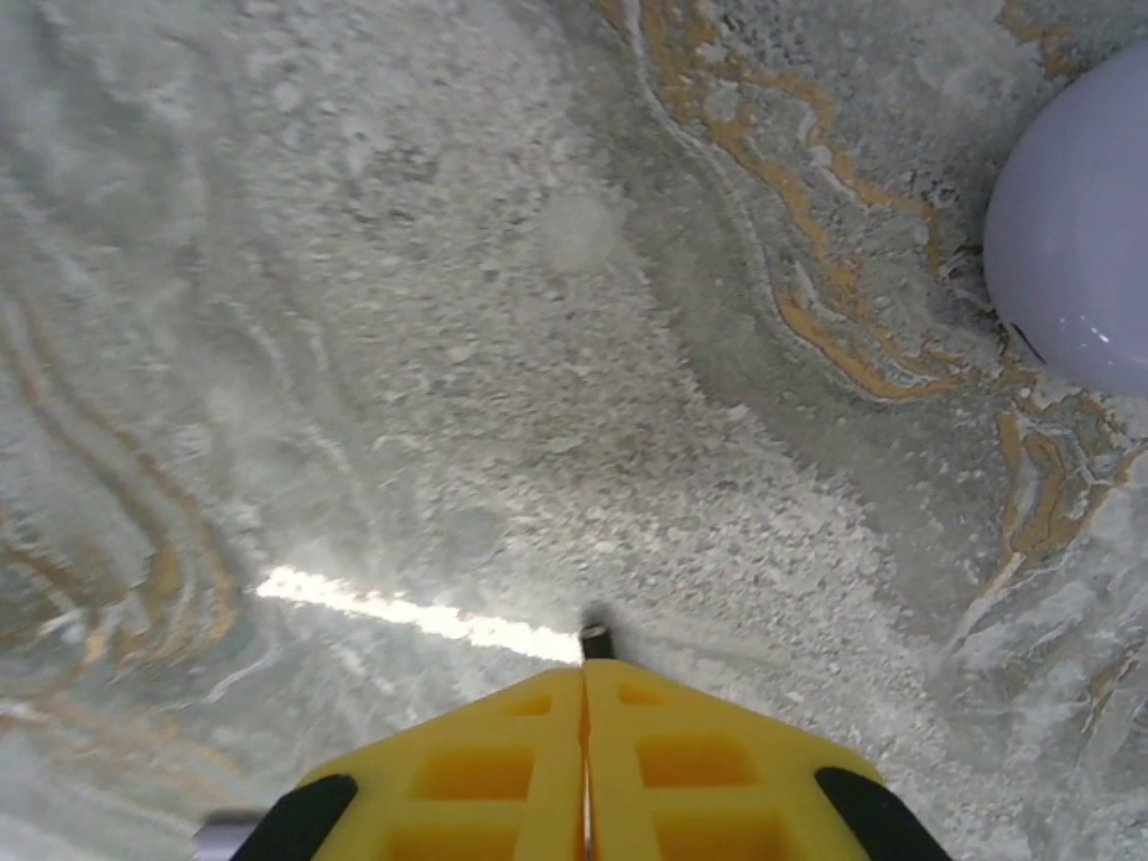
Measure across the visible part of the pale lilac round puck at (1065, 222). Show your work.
True span ≈ 4.0 cm
Endpoints: (1065, 88), (1065, 375)
Span in the image = 375 - 88 = 287 px
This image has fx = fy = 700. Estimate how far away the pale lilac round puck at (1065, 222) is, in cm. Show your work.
Distance from the camera = focal length × true span / span in the image = 700 × 4.0 / 287 = 9.8 cm
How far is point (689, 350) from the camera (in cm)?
11.5
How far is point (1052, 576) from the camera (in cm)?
12.7
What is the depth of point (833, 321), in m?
0.114
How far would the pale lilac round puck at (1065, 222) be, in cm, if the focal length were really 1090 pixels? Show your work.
Distance from the camera = focal length × true span / span in the image = 1090 × 4.0 / 287 = 15.2 cm
